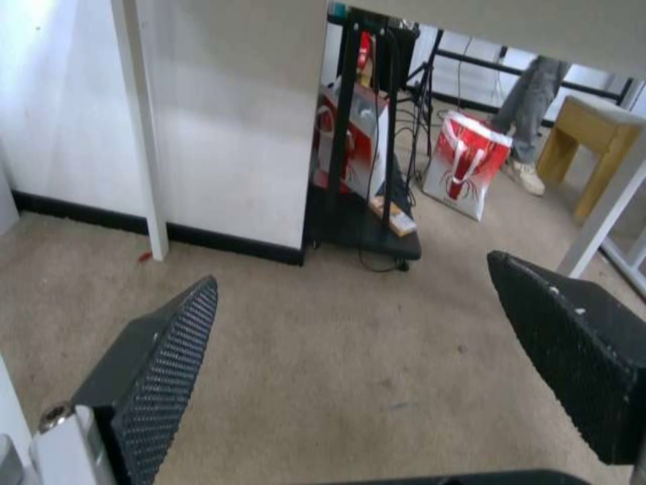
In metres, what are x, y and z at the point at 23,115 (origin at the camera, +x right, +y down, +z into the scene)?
(-0.841, -0.284, 0.887)

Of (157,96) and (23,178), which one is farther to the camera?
(23,178)

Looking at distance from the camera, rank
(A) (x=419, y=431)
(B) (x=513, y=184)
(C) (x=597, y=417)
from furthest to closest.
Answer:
(B) (x=513, y=184), (A) (x=419, y=431), (C) (x=597, y=417)

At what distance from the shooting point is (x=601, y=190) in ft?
5.594

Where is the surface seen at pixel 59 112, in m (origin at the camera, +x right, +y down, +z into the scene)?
(-0.736, -0.287, 0.881)

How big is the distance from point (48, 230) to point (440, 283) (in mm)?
1281

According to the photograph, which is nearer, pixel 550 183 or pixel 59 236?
pixel 59 236

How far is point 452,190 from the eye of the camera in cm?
150.5

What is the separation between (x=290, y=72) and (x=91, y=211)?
72.6 centimetres

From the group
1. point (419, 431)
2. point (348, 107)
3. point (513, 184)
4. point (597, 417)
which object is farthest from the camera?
point (513, 184)

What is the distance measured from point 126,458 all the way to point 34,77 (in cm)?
112.2

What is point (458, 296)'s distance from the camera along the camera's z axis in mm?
1132

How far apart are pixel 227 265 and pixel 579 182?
2.302 m

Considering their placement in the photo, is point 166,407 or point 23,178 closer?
point 166,407

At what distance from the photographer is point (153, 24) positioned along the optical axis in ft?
2.542

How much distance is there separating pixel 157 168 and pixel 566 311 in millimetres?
975

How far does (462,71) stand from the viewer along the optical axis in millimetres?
2703

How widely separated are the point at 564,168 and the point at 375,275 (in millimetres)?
1673

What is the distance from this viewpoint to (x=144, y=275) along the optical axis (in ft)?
3.072

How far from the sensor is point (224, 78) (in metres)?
0.827

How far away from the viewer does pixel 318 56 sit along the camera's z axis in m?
0.797

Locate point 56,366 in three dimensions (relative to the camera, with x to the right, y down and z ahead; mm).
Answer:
(-604, 193, 720)

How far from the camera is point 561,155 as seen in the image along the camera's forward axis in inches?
78.06
